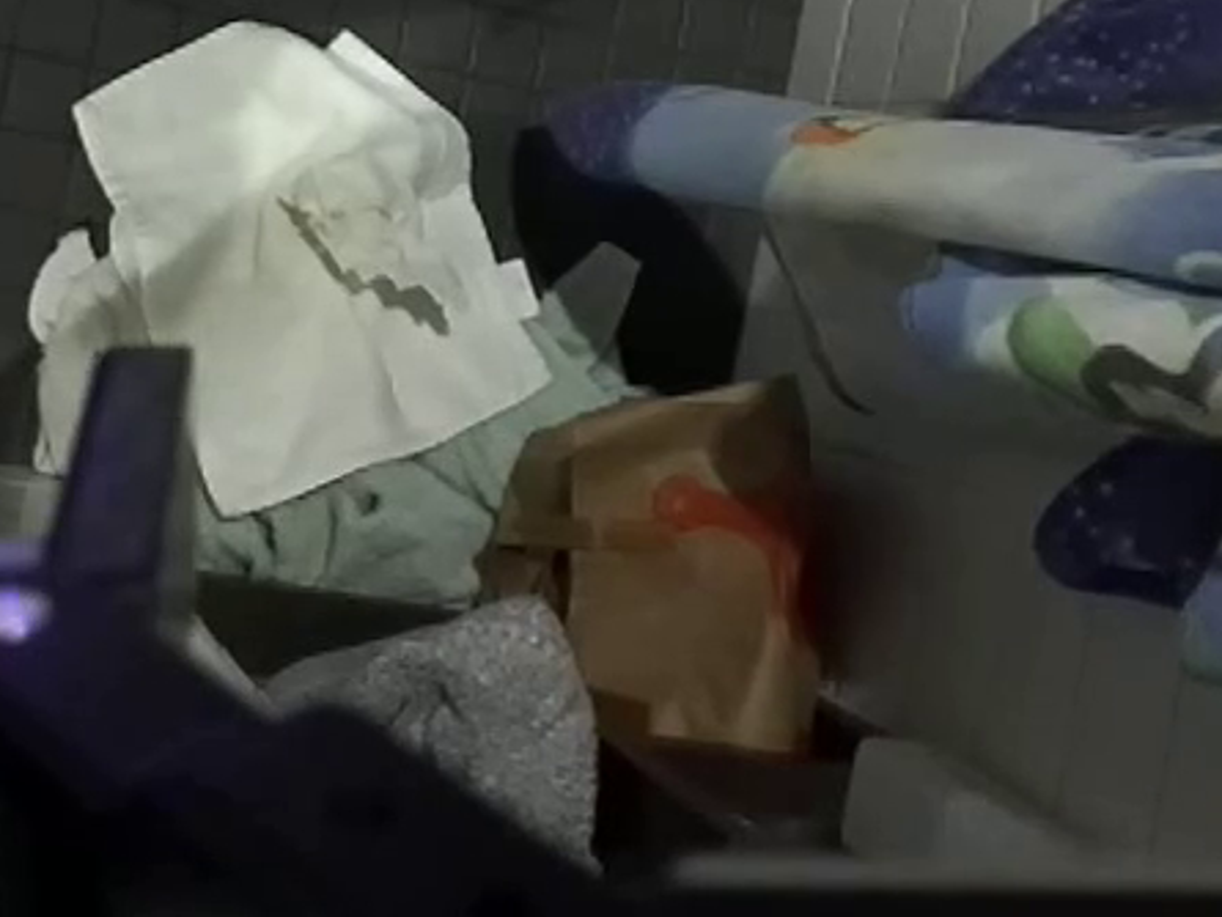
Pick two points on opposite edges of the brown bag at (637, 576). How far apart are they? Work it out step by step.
Actual size ≈ 20.1 cm
Edge pixels: (487, 584), (808, 569)
Size in the image = √((808 − 487)² + (584 − 569)²) = 321 px
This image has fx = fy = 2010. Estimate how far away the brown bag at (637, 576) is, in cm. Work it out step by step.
Distance = focal length × actual size ÷ size in the image = 2010 × 20.1 ÷ 321 = 125.9 cm
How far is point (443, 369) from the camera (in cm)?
125.4
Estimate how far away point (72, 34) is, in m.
1.278
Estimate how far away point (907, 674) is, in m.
1.134
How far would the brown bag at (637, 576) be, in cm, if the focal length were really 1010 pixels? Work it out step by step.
Distance = focal length × actual size ÷ size in the image = 1010 × 20.1 ÷ 321 = 63.2 cm
